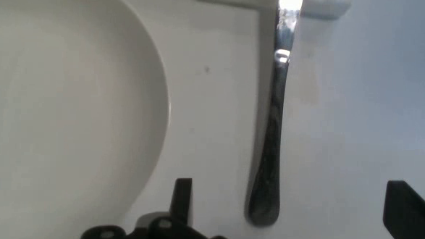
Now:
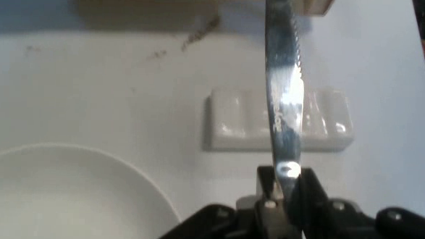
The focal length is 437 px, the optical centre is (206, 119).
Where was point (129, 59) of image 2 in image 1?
out of view
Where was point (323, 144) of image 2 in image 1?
[318, 8]
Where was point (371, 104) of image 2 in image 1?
out of view
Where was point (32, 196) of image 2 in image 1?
[15, 15]
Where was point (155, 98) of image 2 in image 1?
out of view
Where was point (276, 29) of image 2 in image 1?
out of view
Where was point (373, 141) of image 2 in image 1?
[368, 15]
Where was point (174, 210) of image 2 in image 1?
[157, 46]
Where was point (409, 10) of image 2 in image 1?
out of view
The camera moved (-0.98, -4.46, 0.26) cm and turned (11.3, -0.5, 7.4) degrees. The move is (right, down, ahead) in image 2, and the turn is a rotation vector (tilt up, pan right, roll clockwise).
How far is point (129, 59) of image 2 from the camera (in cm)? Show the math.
Match in image 1: out of view, so can't triangulate
Depth ≈ 34.4 cm
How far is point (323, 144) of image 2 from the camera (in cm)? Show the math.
Match in image 1: (318, 8)
Lens distortion: small
With the camera's turn undone = (318, 8) rotated by (-11.3, 0.5, -7.4) degrees = (309, 83)
Disparity in y = 83 - 144 = -61 px
Pixels from centre = 83 - 119 = -36 px
Depth = (focal length * move down - pixels from centre * move ahead) / disparity = (437 * (-4.46) - (-36) * 0.26) / (-61) = (-1949.02 - (-9.36)) / (-61) = -1939.66 / (-61) = 31.8 cm
